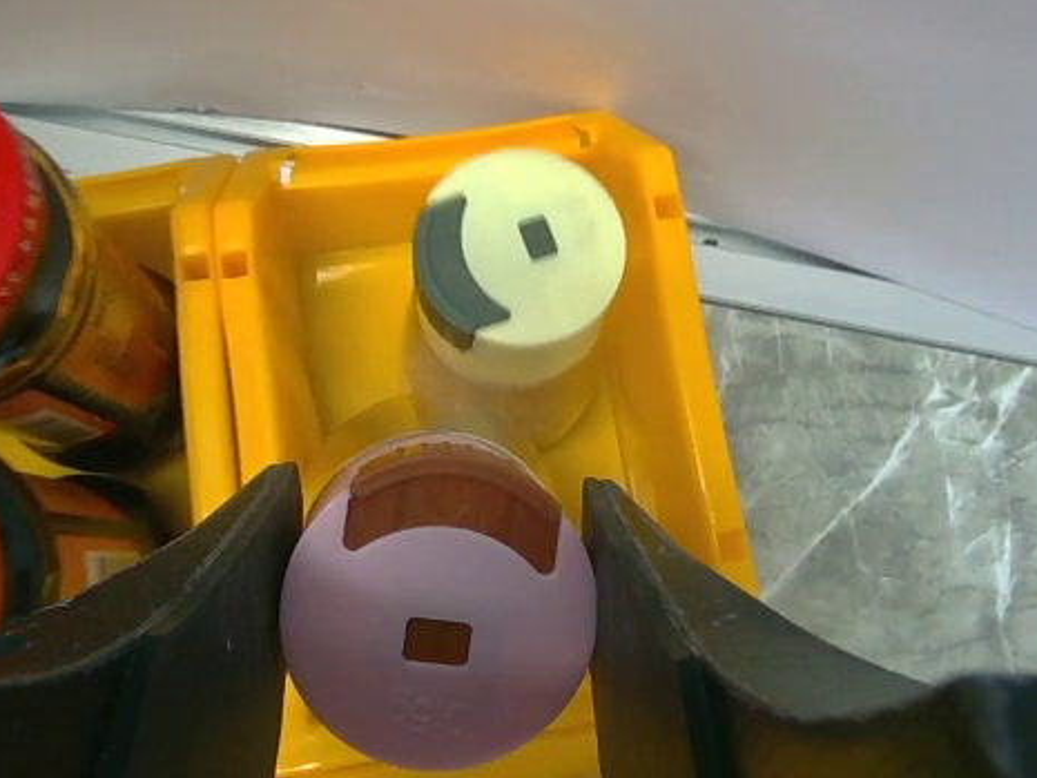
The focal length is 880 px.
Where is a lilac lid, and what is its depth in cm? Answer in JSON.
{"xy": [435, 636], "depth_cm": 11.5}
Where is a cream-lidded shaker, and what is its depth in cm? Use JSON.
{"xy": [520, 261], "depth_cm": 18.9}
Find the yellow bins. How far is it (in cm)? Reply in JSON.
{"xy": [257, 351], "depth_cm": 21.6}
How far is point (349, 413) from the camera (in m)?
0.29
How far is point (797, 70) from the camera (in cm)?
21.7
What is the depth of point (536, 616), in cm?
11.7
